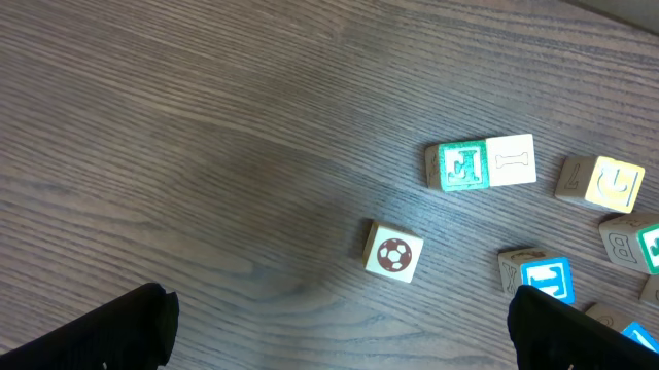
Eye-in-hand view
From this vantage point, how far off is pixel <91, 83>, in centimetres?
24.2 cm
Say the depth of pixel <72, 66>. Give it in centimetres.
24.2 cm
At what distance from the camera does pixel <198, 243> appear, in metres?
0.243 m
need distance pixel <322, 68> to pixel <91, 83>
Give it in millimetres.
170 mm
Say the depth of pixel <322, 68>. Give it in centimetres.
24.0 cm
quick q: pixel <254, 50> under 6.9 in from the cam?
No
